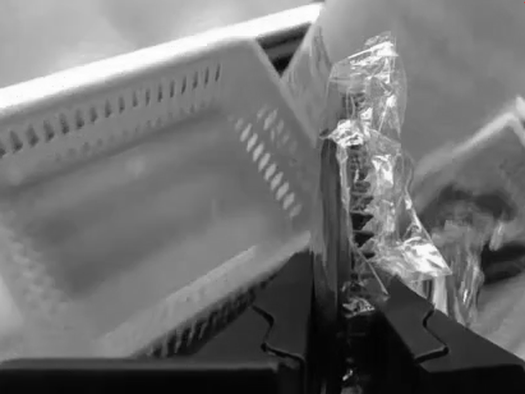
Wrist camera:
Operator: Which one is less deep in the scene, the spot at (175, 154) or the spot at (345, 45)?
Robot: the spot at (345, 45)
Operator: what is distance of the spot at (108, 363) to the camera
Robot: around 3.6 cm
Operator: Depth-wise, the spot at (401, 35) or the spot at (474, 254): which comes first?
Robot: the spot at (401, 35)
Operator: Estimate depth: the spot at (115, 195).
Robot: around 23.3 cm
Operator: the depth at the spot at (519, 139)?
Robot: around 27.0 cm
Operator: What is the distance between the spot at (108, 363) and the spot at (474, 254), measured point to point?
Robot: around 26.9 cm
